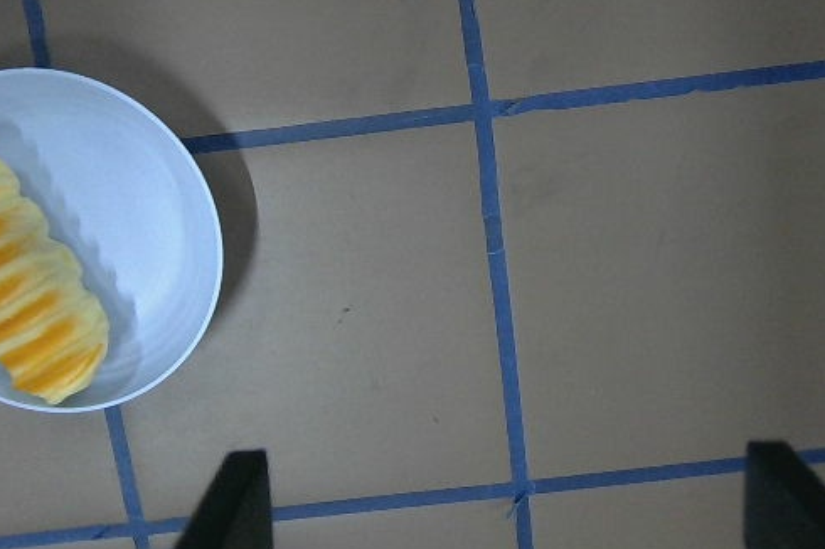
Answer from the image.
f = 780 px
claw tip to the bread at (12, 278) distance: 36.3 cm.
